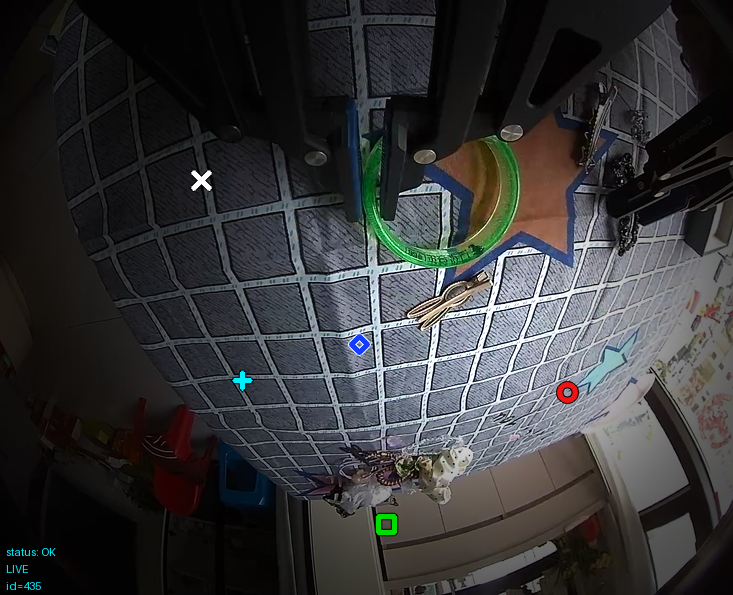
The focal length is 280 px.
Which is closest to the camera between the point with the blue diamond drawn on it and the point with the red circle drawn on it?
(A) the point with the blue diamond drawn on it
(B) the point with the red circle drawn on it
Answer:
A
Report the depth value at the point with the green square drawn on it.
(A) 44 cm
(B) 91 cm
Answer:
B
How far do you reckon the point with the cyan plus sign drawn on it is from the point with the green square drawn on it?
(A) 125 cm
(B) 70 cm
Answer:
A
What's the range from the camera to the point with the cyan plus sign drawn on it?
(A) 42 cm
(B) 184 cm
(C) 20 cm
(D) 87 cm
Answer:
C
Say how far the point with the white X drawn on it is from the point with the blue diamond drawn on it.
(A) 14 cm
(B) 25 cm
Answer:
A
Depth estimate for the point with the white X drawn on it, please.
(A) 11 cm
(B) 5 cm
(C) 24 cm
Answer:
A
